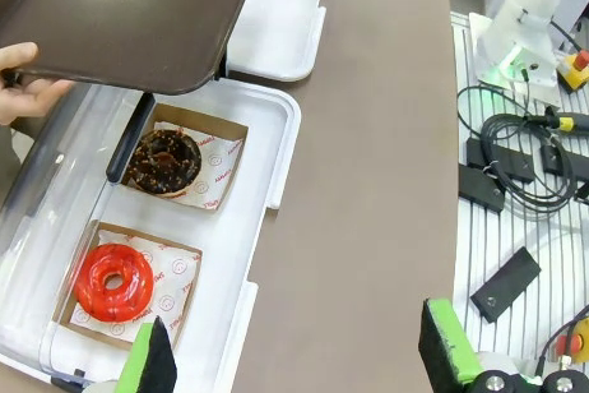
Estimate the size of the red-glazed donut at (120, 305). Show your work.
True size ≈ 8.7 cm
Edge pixels: (100, 319), (131, 248)
Apparent size = √((131 − 100)² + (319 − 248)²) = 77 px
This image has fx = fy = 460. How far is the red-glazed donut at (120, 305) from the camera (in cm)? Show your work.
Distance from the camera = focal length × true size ÷ apparent size = 460 × 8.7 ÷ 77 = 52.0 cm
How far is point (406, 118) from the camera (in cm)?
67.1
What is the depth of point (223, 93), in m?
0.646
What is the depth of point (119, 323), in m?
0.489
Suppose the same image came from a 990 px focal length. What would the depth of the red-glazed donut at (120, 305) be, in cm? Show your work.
Distance from the camera = focal length × true size ÷ apparent size = 990 × 8.7 ÷ 77 = 111.9 cm
